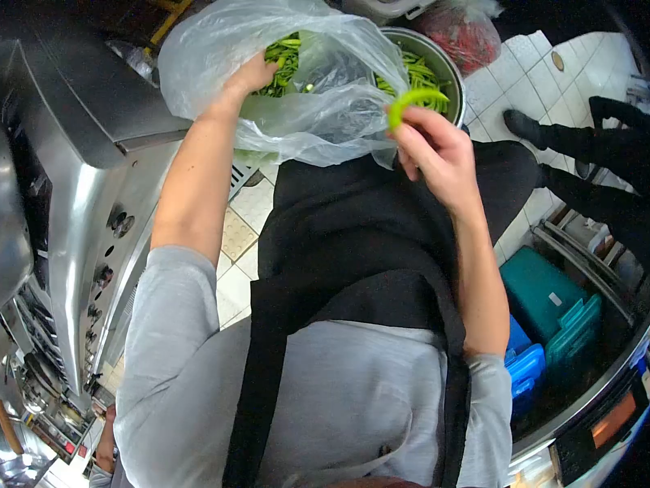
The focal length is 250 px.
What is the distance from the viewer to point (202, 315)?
202 millimetres

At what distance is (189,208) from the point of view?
229mm

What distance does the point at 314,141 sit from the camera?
0.988 feet

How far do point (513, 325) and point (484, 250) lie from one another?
0.761 meters

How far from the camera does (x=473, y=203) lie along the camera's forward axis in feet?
0.793

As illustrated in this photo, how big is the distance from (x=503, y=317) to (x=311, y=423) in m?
0.283

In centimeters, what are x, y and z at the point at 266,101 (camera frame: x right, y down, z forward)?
(-9.7, -24.7, 37.4)

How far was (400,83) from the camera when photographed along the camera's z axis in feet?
0.930

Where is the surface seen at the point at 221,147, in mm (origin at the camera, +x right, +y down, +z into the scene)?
(-124, -118, 271)

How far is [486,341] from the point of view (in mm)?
271

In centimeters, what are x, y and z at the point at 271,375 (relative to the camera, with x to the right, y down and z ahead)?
(-3.4, 8.8, 14.7)

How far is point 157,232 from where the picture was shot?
0.218 meters

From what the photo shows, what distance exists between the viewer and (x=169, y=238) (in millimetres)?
218

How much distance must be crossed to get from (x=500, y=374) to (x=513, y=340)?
64.6 centimetres

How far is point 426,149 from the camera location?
8.77 inches
